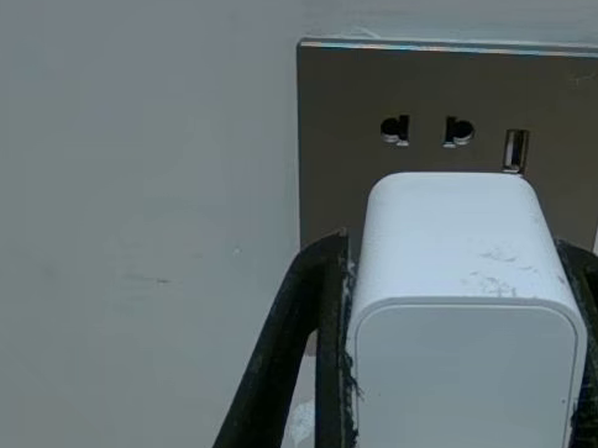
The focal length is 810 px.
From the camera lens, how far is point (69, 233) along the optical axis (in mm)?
229

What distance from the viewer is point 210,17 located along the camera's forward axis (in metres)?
0.205

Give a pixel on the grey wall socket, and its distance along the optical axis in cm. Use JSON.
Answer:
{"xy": [462, 107], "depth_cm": 20.2}

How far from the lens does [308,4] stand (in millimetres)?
202

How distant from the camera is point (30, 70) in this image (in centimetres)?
21.3

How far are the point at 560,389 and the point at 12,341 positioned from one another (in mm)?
194

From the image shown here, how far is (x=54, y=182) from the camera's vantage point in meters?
0.224

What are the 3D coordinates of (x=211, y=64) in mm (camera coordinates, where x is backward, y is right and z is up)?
(-209, -21, 40)

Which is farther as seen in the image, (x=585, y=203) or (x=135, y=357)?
(x=135, y=357)

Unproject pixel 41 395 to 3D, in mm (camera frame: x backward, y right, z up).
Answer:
(-251, -78, -53)

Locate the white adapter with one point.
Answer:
(462, 398)

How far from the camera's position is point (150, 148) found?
0.218 meters

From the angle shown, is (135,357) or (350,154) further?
(135,357)

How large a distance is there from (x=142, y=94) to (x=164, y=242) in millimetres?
41

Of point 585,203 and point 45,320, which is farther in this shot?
point 45,320

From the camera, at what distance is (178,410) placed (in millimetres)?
250

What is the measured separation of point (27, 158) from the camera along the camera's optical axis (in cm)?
22.2

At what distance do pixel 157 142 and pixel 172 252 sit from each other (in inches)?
1.23

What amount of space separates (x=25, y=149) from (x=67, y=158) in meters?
0.011
